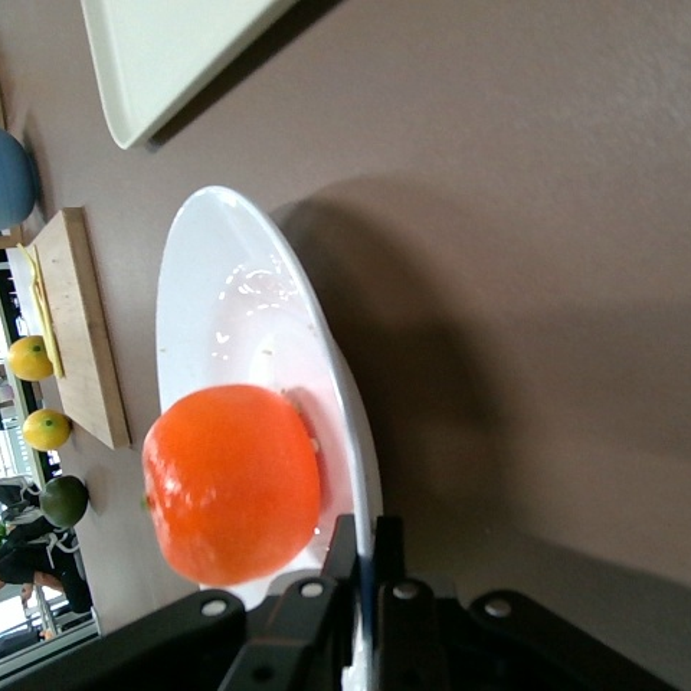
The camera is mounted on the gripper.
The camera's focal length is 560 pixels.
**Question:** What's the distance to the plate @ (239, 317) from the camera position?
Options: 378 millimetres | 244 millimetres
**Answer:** 244 millimetres

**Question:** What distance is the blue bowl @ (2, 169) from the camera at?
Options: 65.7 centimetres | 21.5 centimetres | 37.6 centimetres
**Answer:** 65.7 centimetres

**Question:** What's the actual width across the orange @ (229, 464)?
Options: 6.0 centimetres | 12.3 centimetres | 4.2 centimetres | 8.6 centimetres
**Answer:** 6.0 centimetres

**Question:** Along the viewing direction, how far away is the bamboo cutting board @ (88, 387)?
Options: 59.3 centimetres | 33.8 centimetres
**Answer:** 59.3 centimetres

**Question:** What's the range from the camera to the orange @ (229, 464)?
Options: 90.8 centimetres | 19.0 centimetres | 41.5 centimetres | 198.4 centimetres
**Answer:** 19.0 centimetres

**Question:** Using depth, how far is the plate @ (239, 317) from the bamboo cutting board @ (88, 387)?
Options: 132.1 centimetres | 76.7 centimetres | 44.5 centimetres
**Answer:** 44.5 centimetres

